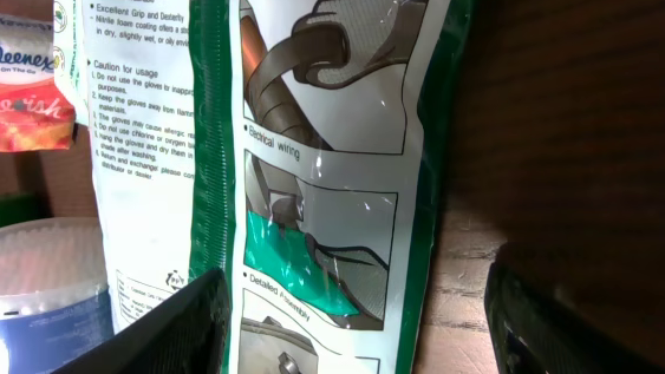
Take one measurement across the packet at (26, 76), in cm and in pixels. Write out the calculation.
Real span: about 7.3 cm
Edge pixels: (26, 19), (26, 150)
Apparent span = 150 - 19 = 131 px
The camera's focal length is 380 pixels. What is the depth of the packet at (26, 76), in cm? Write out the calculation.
Distance = focal length * real span / apparent span = 380 * 7.3 / 131 = 21.2 cm
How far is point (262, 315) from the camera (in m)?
0.11
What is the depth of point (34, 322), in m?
0.14
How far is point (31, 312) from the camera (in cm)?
14.2
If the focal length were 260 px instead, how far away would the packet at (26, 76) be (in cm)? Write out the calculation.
Distance = focal length * real span / apparent span = 260 * 7.3 / 131 = 14.5 cm
